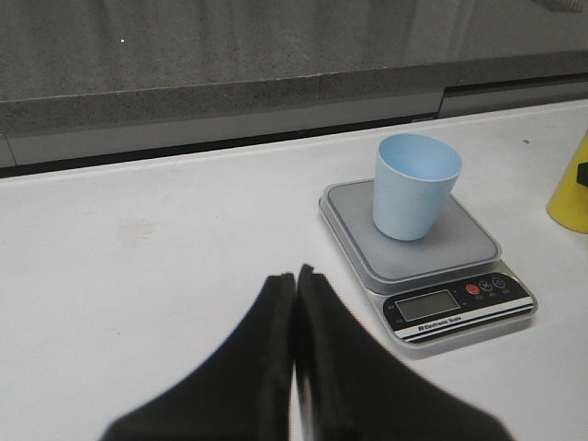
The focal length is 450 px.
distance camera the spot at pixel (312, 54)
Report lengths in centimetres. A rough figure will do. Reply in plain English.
The depth of the spot at pixel (312, 54) is 63 centimetres.
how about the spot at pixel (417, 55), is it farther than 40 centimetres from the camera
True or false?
True.
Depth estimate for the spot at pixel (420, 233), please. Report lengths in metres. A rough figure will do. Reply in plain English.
Seen from the camera, the spot at pixel (420, 233) lies at a depth of 0.43 metres.
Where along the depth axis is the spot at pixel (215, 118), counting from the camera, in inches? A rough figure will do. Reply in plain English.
In this image, the depth of the spot at pixel (215, 118) is roughly 23 inches.
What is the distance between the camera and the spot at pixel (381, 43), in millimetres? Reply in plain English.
The spot at pixel (381, 43) sits 685 millimetres from the camera.
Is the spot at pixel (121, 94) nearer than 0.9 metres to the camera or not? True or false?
True.
